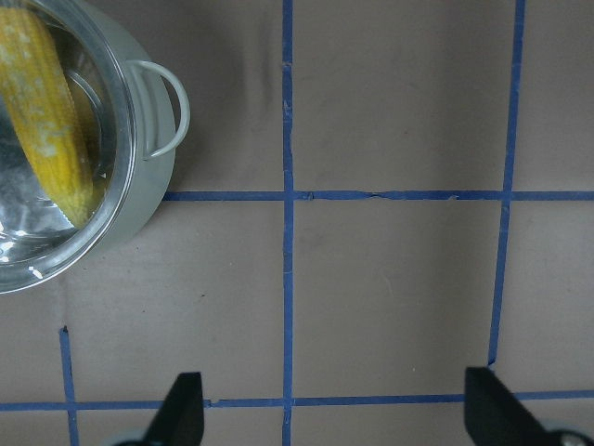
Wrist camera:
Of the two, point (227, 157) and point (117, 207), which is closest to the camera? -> Point (117, 207).
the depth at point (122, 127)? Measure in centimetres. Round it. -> 32 centimeters.
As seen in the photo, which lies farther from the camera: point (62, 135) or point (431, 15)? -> Point (431, 15).
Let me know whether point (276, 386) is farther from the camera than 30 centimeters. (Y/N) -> Y.
